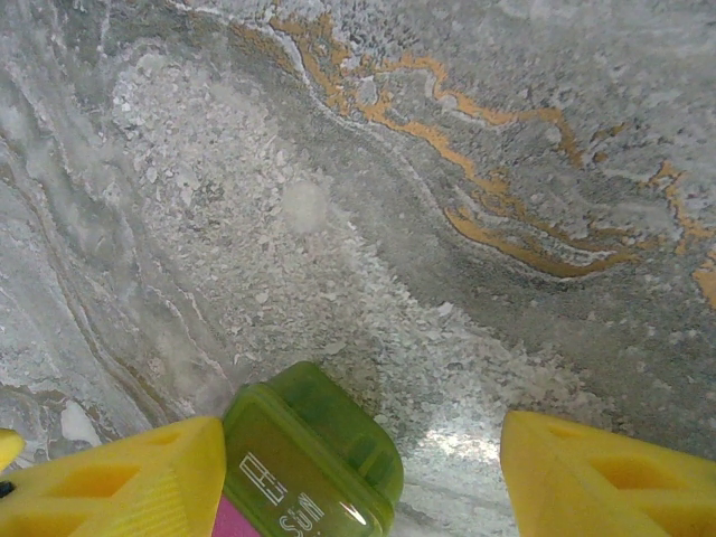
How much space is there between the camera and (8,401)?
0.173 m

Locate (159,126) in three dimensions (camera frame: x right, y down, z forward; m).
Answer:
(-0.052, -0.037, 0.114)

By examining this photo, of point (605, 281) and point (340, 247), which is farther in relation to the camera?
point (340, 247)

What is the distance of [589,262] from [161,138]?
0.106 meters

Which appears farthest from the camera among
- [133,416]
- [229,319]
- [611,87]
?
[133,416]

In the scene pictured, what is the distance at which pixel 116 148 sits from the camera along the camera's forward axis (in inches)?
4.77

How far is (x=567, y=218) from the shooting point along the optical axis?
3.18 inches

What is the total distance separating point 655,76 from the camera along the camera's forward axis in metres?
0.071

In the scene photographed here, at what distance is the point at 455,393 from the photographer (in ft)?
0.319

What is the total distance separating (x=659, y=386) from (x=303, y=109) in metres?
0.091

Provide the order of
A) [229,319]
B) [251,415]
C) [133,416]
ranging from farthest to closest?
[133,416] > [229,319] > [251,415]

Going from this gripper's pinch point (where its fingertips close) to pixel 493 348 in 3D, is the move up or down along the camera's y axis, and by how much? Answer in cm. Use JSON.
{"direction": "up", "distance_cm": 1.9}

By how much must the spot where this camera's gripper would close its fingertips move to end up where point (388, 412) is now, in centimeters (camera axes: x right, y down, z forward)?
(0.6, -0.1, 1.2)

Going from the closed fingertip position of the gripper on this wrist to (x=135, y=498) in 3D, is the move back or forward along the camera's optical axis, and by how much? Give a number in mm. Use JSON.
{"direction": "back", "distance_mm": 33}

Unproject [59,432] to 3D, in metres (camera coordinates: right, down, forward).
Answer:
(-0.113, 0.062, 0.163)

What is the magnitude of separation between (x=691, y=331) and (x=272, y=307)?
0.089 m

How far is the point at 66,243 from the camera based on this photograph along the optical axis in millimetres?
139

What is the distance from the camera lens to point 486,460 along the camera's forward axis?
9.8cm

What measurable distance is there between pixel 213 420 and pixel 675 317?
8.9 cm

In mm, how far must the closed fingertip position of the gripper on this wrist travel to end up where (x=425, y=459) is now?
21

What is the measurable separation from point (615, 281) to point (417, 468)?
62mm

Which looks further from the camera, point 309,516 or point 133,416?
point 133,416

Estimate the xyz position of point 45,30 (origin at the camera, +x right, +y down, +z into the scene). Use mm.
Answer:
(-89, -67, 122)

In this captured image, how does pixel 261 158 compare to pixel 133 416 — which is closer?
pixel 261 158

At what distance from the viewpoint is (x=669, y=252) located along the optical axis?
2.98 inches

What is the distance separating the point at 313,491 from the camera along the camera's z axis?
90 millimetres

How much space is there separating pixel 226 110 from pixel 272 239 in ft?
0.108
